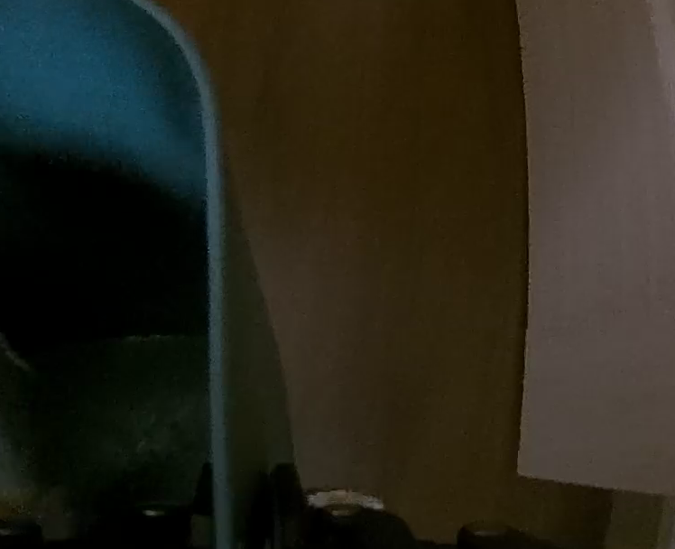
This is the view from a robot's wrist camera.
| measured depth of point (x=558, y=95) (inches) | 21.1 |
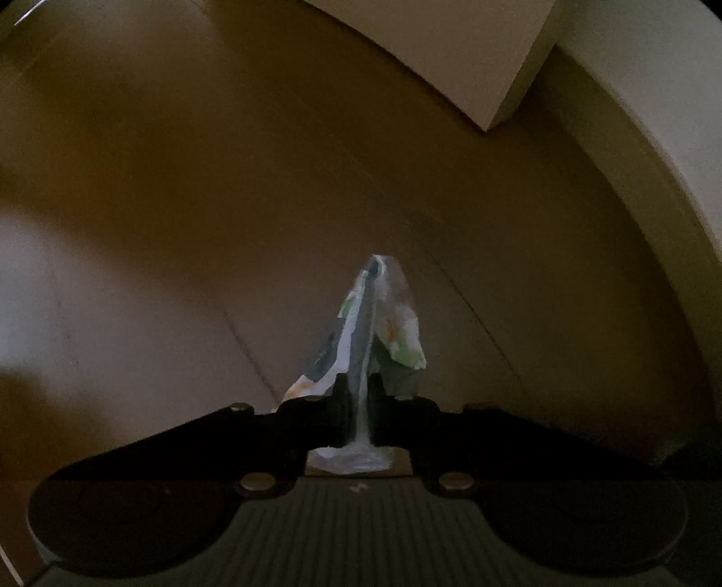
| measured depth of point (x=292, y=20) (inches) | 9.7 |
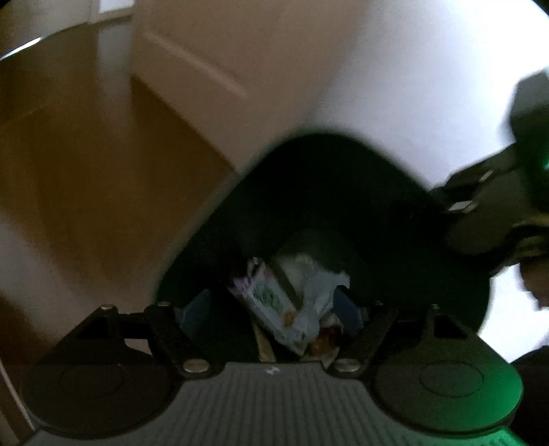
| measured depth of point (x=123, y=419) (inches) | 1.4 |
